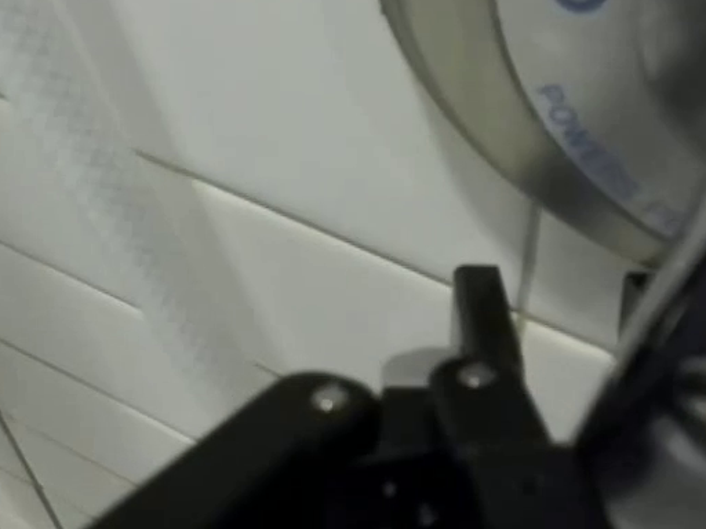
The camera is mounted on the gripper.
What's the front-to-back distance from the white tiled wall at pixel 259,15 to the spot at 61,307, relative to the camera, in centimeters?
Depth difference is 15.6 cm.

the depth at the spot at 628,420, in centimeters?
It's about 10.0 cm away.

Taking depth into account, what's the distance between the spot at 61,307 and the white tiled wall at pixel 259,15, in centimeters?
Around 18.5 cm, point to point.

which one closer to camera, the spot at 253,267 or the spot at 475,316?
The closer one is the spot at 475,316.

How far is the spot at 339,196 from me, looking through this camera, in centimeters?
Estimated at 20.9 cm.

Find the distance between the spot at 619,7 and the camera. (Unit: centimeters)
12.5 cm from the camera.

How far is the spot at 475,316 to the spot at 628,420, in centimeters?
It's about 4.9 cm.

